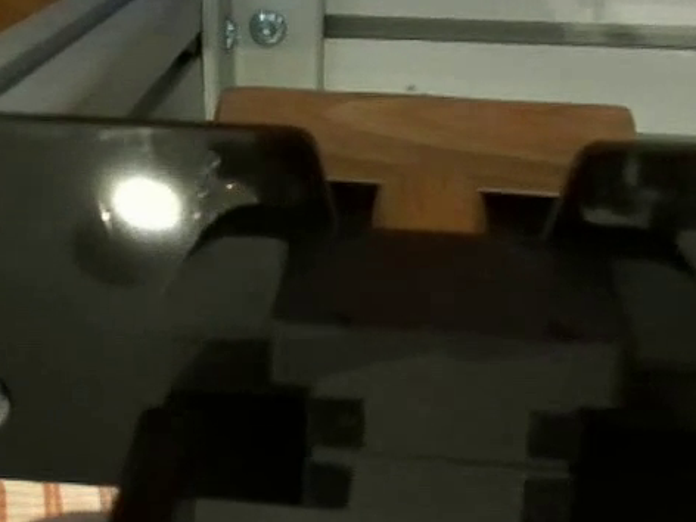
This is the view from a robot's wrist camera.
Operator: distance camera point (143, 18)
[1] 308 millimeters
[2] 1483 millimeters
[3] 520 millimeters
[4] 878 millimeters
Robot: 1
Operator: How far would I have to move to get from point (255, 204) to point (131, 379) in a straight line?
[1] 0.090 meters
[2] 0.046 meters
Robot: 2
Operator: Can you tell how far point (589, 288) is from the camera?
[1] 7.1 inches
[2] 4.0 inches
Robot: 1
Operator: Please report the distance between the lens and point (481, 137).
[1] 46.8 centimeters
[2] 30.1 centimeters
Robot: 2
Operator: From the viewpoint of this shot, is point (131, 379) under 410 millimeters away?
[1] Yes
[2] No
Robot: 1
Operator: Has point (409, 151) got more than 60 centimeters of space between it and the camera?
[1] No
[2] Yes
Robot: 1
